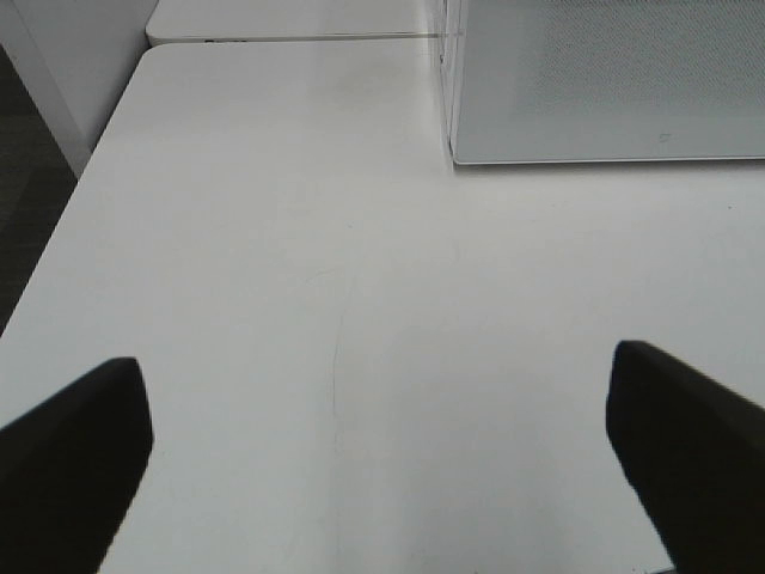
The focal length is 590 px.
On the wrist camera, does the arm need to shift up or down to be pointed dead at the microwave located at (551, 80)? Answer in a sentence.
The gripper, to aim squarely at the microwave, must move in the image up.

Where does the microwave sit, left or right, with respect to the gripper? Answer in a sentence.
To grasp the microwave, the jaws have to slide right.

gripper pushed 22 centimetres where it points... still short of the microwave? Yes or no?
yes

